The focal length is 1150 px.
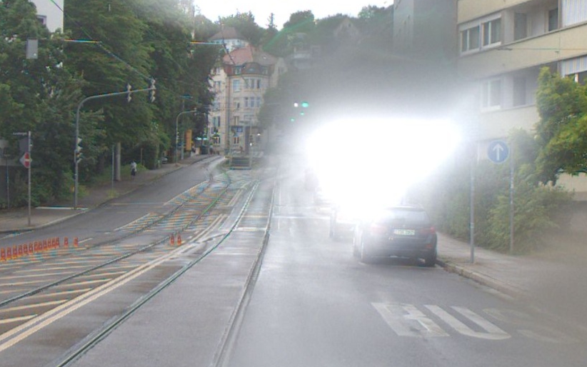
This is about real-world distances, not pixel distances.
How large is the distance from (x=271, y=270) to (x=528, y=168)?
1654 cm

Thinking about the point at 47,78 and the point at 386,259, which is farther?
the point at 47,78

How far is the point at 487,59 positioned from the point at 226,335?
141 ft

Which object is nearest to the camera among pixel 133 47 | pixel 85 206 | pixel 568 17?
pixel 568 17

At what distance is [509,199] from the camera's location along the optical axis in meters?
33.1

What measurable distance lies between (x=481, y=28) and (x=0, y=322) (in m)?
43.5

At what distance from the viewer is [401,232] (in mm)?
27380

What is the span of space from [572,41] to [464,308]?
32761mm

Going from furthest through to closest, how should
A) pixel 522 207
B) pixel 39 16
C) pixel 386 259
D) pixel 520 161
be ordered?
pixel 39 16 > pixel 520 161 > pixel 522 207 > pixel 386 259

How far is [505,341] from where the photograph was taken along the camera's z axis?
1249 centimetres

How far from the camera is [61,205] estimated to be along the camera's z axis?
60316 millimetres

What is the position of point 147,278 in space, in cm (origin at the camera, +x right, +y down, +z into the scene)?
(-258, 160, 2022)

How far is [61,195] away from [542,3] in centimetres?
2898

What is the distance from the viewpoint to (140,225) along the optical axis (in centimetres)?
4684

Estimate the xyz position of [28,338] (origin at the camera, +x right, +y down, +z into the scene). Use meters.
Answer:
(-2.75, 1.52, 11.86)

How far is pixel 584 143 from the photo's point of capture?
35675mm

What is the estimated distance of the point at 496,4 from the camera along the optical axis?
174ft

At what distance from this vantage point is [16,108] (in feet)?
174

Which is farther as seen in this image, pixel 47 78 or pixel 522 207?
pixel 47 78

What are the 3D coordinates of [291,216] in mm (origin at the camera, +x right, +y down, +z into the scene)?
(-115, 1434, 52537)

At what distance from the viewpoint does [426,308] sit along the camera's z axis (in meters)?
15.8

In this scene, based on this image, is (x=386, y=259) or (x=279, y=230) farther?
(x=279, y=230)

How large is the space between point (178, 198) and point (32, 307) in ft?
169
